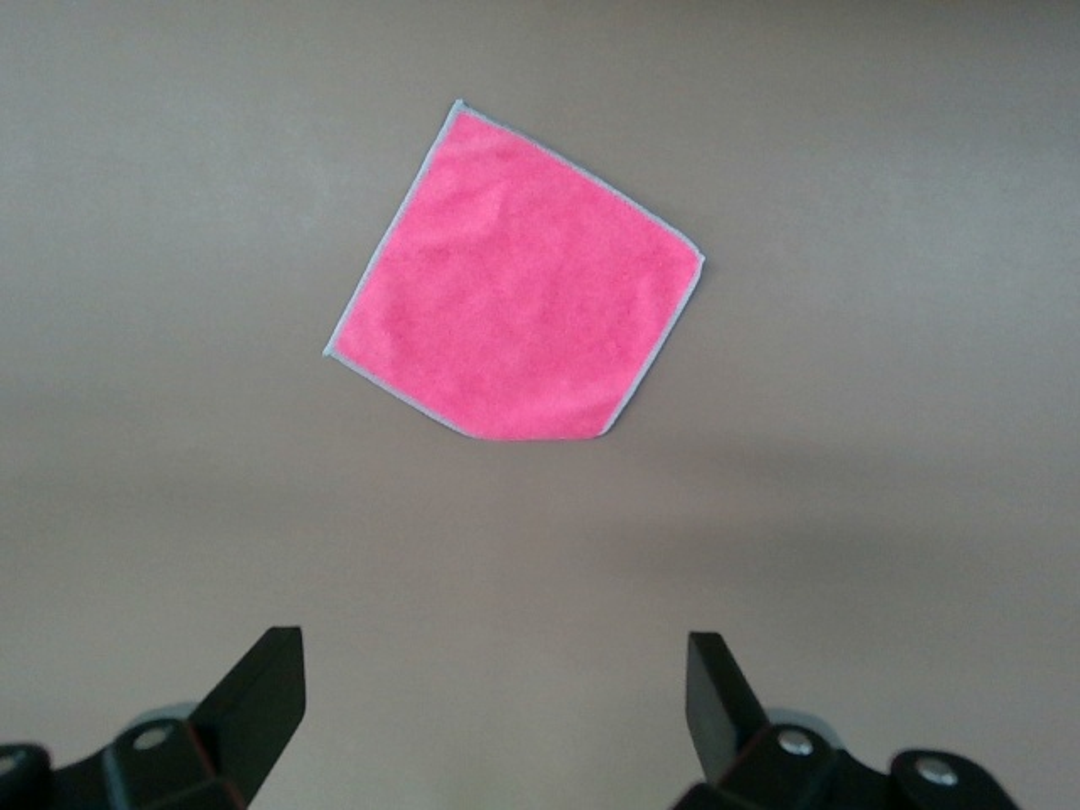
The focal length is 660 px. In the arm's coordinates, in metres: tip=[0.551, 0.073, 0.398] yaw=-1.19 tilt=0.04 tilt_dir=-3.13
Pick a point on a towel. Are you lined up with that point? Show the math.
Towel: at (518, 299)
Where the gripper would land: (534, 404)
Offset right in the picture ≈ -0.011 m
Offset up in the picture ≈ 0.088 m
Picture right, in the arm's axes = (cos(yaw), sin(yaw)) = (cos(-1.19), sin(-1.19)) = (0.372, -0.928)
Picture up, in the arm's axes = (-sin(yaw), cos(yaw)) = (0.928, 0.372)
Move = offset right × picture right + offset up × picture up = -0.011 × (0.372, -0.928) + 0.088 × (0.928, 0.372) = (0.078, 0.043) m
New position = tip + move = (0.551, 0.073) + (0.078, 0.043) = (0.629, 0.116) m
Distance to move = √(0.078² + 0.043²) = 0.089 m
Lined up (within 0.02 m)? 0.089 ≥ 0.02, so no
